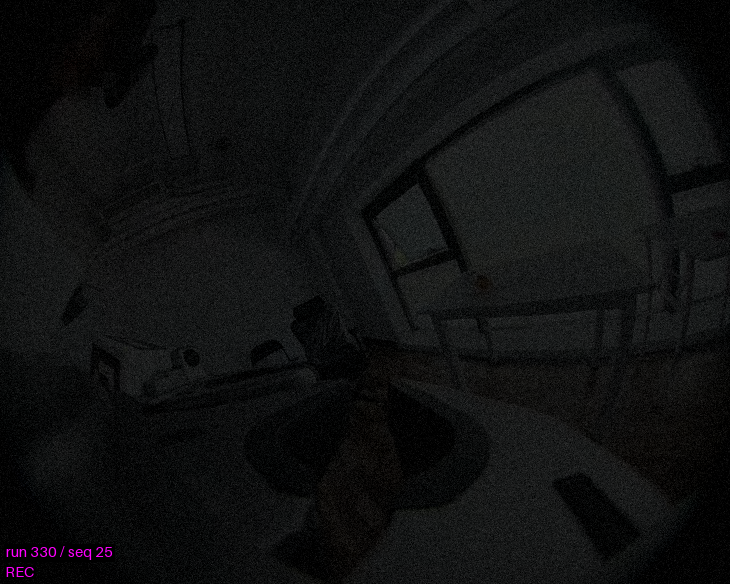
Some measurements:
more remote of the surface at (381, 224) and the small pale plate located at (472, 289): the surface at (381, 224)
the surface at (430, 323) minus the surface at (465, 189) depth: 89 cm
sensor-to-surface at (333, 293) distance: 246 cm
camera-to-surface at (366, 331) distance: 265 cm
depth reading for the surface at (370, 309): 230 cm
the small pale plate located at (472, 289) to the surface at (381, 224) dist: 160 cm
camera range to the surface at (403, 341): 204 cm
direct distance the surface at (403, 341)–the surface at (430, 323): 41 cm
